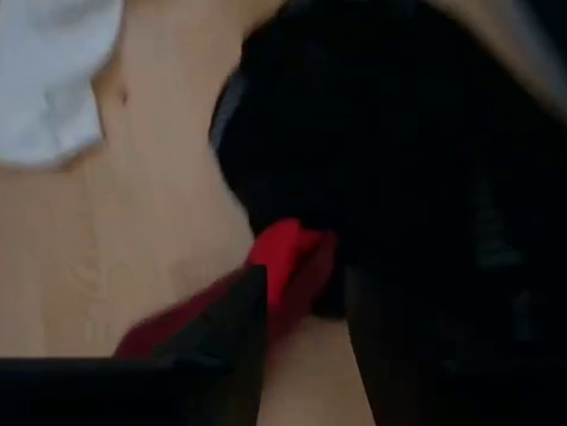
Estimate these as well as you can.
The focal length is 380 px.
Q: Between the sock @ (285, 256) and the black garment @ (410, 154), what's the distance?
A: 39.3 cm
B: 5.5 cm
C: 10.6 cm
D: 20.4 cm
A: C
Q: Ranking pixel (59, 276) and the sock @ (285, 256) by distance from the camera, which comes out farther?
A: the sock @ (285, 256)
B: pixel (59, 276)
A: B
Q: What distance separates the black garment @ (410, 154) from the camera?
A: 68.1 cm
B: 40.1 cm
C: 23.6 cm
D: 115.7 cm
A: C
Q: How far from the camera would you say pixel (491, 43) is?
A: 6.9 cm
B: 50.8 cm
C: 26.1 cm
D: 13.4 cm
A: C
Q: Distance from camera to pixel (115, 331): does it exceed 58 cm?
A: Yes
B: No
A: B
